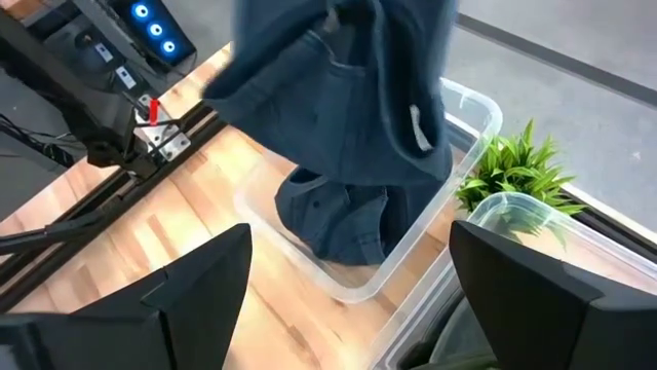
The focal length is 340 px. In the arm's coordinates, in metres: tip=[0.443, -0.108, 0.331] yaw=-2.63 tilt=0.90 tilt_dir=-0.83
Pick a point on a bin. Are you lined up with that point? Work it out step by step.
Bin: at (462, 106)
Spot straight below the gripper: (405, 321)
Error right in the picture ≈ 0.082 m
Error up in the picture ≈ 0.212 m
Picture right, in the arm's axes = (cos(yaw), sin(yaw)) = (cos(-2.63), sin(-2.63)) = (-0.872, -0.490)
Picture up, in the arm's axes = (-sin(yaw), cos(yaw)) = (0.490, -0.872)
Move = error right × picture right + error up × picture up = 0.082 × (-0.872, -0.490) + 0.212 × (0.490, -0.872) = (0.032, -0.225) m
New position = tip + move = (0.443, -0.108) + (0.032, -0.225) = (0.475, -0.333) m
Length of the move = √(0.032² + (-0.225)²) = 0.227 m
Lined up (within 0.02 m)? 0.227 ≥ 0.02, so no
